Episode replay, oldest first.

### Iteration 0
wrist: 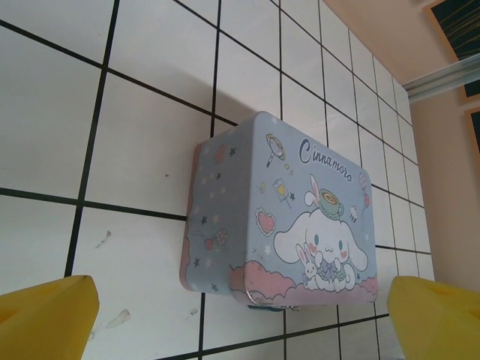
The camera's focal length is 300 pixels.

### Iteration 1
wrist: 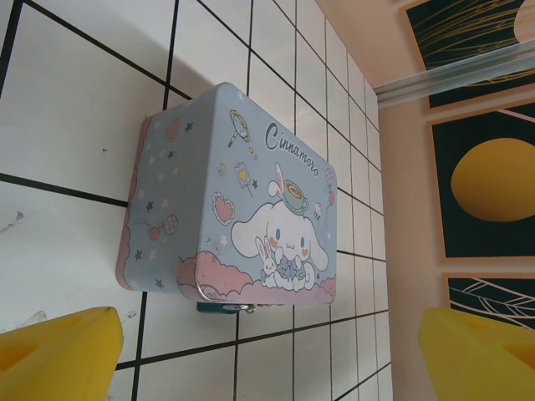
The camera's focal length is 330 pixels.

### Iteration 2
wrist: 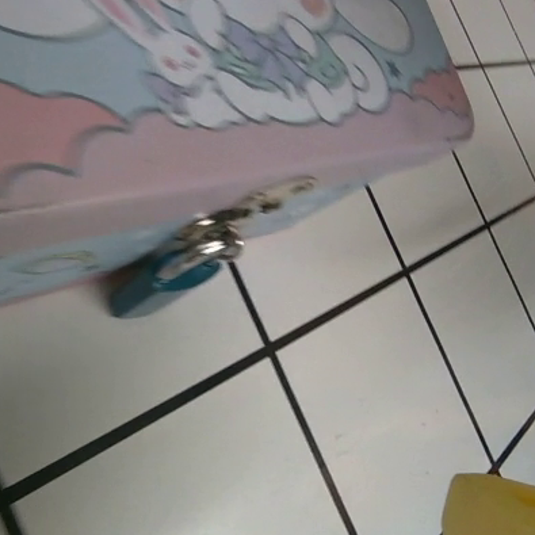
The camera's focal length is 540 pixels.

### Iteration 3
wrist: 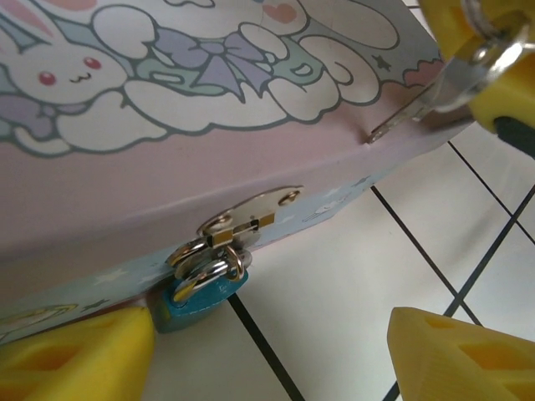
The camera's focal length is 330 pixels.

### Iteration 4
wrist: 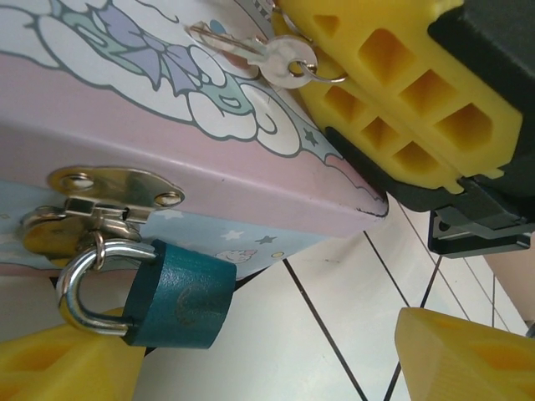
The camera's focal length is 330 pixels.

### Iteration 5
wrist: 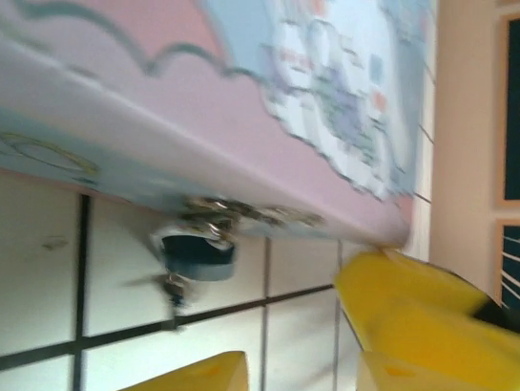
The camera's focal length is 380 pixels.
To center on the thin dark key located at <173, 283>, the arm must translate left.
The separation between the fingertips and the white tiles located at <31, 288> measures 7.4 cm.
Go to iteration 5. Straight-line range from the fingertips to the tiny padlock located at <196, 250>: 5.6 cm.
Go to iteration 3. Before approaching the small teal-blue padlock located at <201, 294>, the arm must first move 2.0 cm left and 0.5 cm up.
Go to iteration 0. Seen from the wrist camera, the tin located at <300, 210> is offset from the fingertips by 4.3 cm right.
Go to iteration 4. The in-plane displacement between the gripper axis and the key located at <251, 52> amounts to 0.5 cm left and 6.9 cm up.
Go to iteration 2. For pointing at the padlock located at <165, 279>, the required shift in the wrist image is up.
